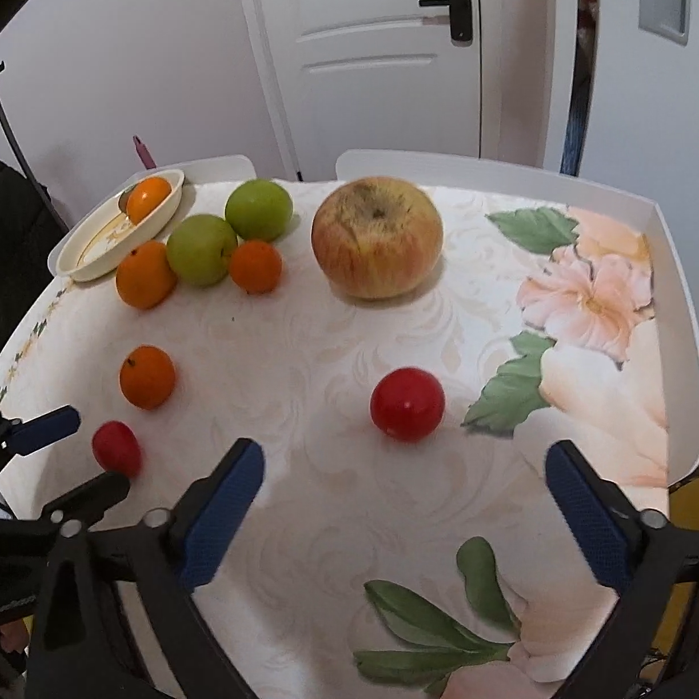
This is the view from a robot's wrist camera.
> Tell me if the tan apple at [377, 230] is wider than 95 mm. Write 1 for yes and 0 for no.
0
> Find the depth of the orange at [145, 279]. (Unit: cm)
about 20.1 cm
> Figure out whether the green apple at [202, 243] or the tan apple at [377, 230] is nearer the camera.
the tan apple
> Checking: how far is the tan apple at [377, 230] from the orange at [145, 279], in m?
about 0.180 m
